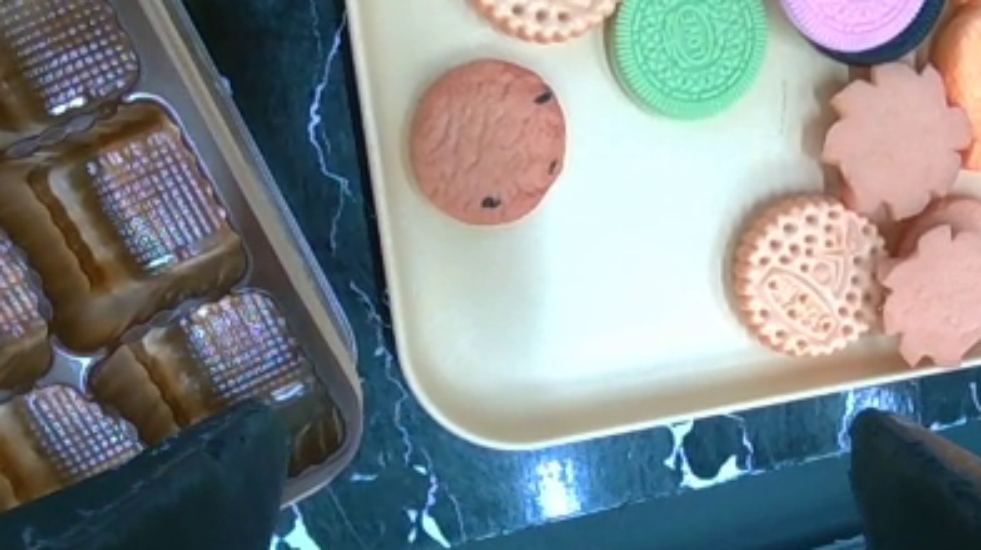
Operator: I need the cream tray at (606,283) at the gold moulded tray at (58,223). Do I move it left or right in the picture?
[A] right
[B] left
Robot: [B]
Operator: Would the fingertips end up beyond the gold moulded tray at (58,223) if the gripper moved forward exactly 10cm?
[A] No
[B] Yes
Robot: [B]
